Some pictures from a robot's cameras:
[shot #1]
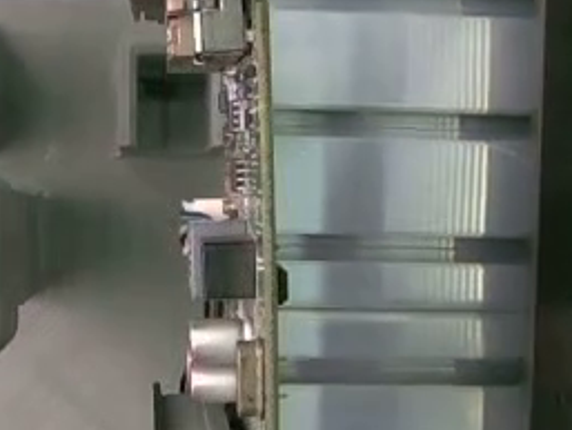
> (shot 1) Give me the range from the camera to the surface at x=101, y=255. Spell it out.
Twenty-seven centimetres
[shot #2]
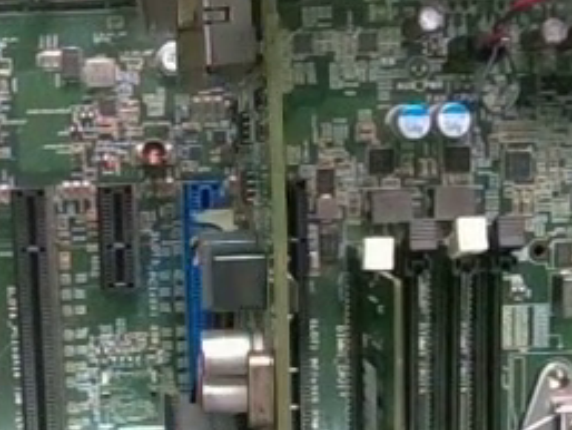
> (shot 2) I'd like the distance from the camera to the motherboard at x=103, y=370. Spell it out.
Twenty-one centimetres
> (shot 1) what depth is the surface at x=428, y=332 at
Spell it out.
Twenty-nine centimetres
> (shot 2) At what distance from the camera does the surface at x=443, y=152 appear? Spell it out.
Twenty-two centimetres
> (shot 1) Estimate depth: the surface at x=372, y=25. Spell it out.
Twenty-nine centimetres
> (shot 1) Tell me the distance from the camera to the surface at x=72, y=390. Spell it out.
Twenty-seven centimetres
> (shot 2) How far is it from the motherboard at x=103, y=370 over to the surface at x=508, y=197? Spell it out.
Eleven centimetres
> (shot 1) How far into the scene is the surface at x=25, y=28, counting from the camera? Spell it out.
Twenty-seven centimetres
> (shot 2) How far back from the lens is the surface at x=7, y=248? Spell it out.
Twenty-one centimetres
